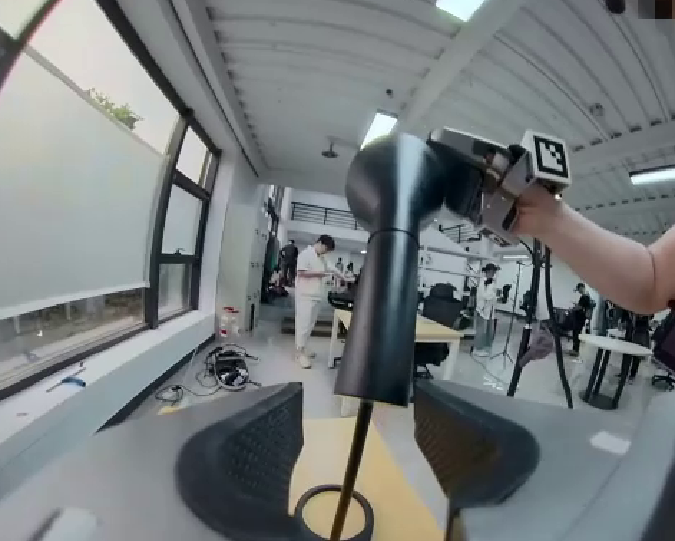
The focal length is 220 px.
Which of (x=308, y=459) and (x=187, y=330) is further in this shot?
(x=187, y=330)

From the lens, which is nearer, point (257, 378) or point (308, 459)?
point (308, 459)

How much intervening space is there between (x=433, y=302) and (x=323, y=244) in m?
1.434

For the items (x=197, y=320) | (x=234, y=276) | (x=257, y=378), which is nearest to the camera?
(x=257, y=378)

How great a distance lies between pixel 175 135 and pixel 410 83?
229.4 cm

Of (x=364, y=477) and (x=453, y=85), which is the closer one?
(x=364, y=477)

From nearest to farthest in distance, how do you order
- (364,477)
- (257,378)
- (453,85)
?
(364,477) → (453,85) → (257,378)

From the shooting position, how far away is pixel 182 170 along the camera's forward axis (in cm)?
210.1

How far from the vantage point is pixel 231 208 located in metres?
2.760

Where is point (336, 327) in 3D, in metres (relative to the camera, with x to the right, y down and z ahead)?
(-0.022, 0.679, 2.508)

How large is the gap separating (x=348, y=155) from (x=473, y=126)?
1839mm

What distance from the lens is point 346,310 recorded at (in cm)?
225.2

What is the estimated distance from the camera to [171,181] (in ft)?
5.853

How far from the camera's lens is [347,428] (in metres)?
0.543

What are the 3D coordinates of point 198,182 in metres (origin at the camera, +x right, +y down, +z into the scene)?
(-1.865, -1.169, 2.561)

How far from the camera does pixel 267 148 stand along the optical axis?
3214mm

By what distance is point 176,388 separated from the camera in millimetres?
1500

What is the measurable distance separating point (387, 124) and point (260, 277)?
281.0 centimetres

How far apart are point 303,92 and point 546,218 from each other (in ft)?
8.357

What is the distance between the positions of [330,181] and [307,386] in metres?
3.627

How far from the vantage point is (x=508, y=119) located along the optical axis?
5.172ft

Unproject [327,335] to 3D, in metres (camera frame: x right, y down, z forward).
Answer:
(-0.183, 1.124, 3.675)

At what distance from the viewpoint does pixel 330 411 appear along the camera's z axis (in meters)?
1.653
